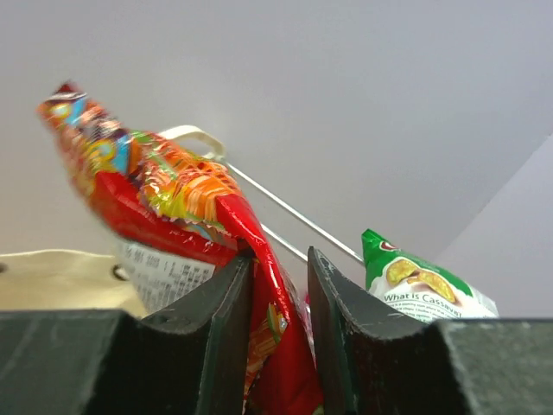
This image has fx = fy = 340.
> Calculate the distance from the spot at pixel (513, 52) to the spot at pixel (409, 250). Use cm. Roughly is fine. Reply in plain English.
Straight-line distance, the spot at pixel (513, 52) to the spot at pixel (409, 250): 38 centimetres.
> Could you work out the distance between the spot at pixel (443, 151) and the spot at pixel (259, 290)? Use cm. Roughly is fine. Answer in a sentence.
The distance from the spot at pixel (443, 151) to the spot at pixel (259, 290) is 51 centimetres.
> Report the depth difference of the spot at pixel (36, 299) with respect to the spot at pixel (259, 290). Use cm. Roughly is fine. Answer in a sentence.
Relative to the camera, the spot at pixel (36, 299) is deeper than the spot at pixel (259, 290) by 25 centimetres.
